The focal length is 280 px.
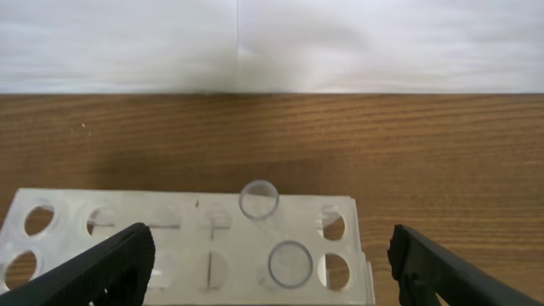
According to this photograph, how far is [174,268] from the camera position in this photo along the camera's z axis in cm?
14.0

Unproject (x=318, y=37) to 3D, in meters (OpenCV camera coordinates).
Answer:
(0.041, -0.101, 0.238)

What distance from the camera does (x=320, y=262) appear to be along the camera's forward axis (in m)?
0.15

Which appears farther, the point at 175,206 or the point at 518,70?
the point at 518,70

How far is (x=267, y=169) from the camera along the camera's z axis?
0.851 feet

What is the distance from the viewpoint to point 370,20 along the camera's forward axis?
225mm

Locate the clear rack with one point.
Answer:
(75, 241)

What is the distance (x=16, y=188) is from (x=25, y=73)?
10.5 centimetres

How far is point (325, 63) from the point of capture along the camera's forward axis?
0.27 meters

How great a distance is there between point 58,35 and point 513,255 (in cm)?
42.6

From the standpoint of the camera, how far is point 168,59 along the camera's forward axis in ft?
0.82

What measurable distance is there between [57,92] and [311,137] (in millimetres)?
258

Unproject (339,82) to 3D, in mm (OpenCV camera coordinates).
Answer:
(72, -76, 291)

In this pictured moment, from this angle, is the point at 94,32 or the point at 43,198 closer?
the point at 43,198

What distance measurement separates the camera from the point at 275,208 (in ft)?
0.51

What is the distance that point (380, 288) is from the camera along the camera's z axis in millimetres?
224

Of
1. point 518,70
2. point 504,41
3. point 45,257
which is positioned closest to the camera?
point 45,257

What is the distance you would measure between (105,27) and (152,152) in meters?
0.11
